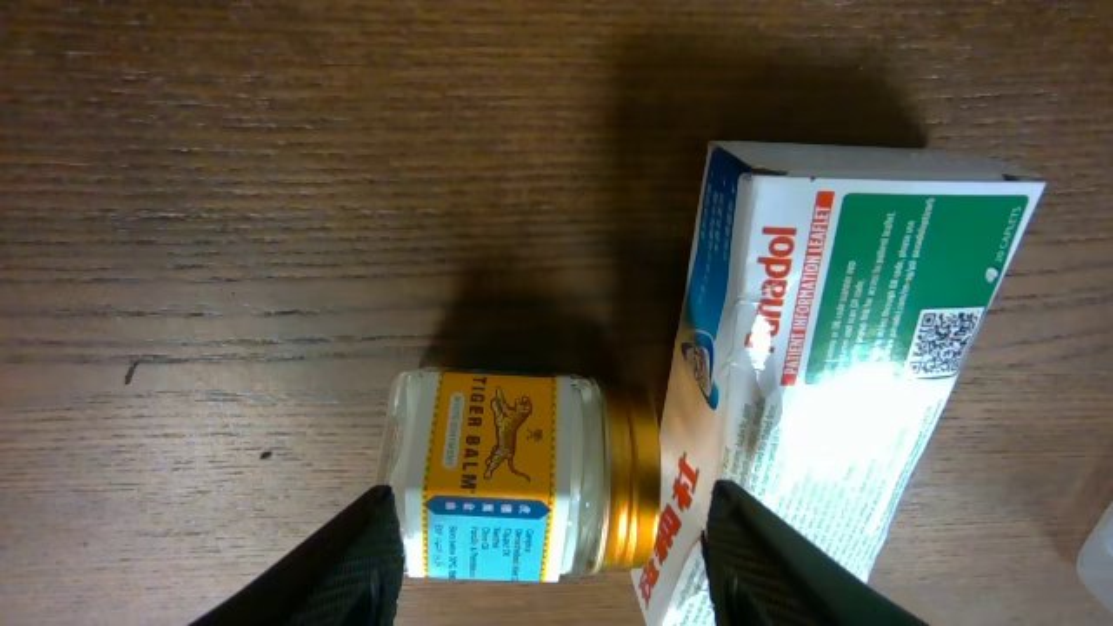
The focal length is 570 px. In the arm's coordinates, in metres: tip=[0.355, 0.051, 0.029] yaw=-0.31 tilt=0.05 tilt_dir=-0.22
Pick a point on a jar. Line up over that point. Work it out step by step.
Jar: at (519, 459)
Where the gripper would land: (552, 492)
Error right in the picture ≈ -0.006 m
Error up in the picture ≈ 0.003 m
Picture right, in the arm's axes = (cos(yaw), sin(yaw)) = (cos(-0.31), sin(-0.31)) = (0.952, -0.305)
Picture up, in the arm's axes = (-sin(yaw), cos(yaw)) = (0.305, 0.952)
Move = error right × picture right + error up × picture up = -0.006 × (0.952, -0.305) + 0.003 × (0.305, 0.952) = (-0.005, 0.005) m
Goal = tip + move = (0.355, 0.051) + (-0.005, 0.005) = (0.350, 0.056) m
Distance to move = √((-0.005)² + 0.005²) = 0.007 m
Already lined up (within 0.02 m)? 0.007 < 0.02, so yes
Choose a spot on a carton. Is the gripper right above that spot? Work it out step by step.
Carton: at (856, 244)
Where the gripper would land: (552, 492)
Error right in the picture ≈ 0.049 m
Error up in the picture ≈ 0.044 m
Picture right, in the arm's axes = (cos(yaw), sin(yaw)) = (cos(-0.31), sin(-0.31)) = (0.952, -0.305)
Picture up, in the arm's axes = (-sin(yaw), cos(yaw)) = (0.305, 0.952)
Move = error right × picture right + error up × picture up = 0.049 × (0.952, -0.305) + 0.044 × (0.305, 0.952) = (0.060, 0.027) m
Goal = tip + move = (0.355, 0.051) + (0.060, 0.027) = (0.415, 0.078) m
Distance to move = √(0.060² + 0.027²) = 0.066 m
Lined up (within 0.02 m)? 0.066 ≥ 0.02, so no
